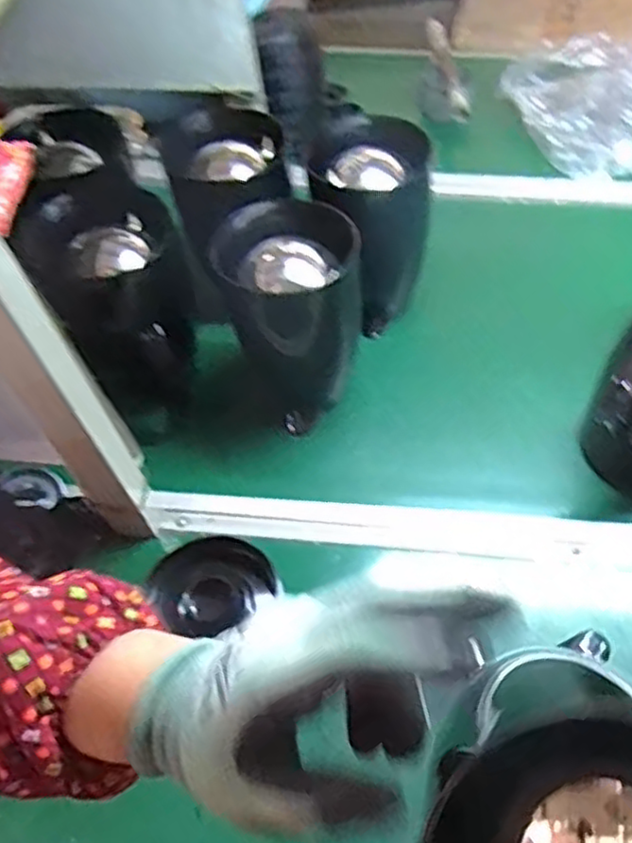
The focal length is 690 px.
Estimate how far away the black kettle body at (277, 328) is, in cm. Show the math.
Opposite edges: (241, 207), (320, 418)
True size ~ 22.8 cm
Size in the image = sqrt((320 - 241)**2 + (418 - 207)**2) = 225 px
Distance = focal length * true size / size in the image = 690 * 22.8 / 225 = 69.9 cm
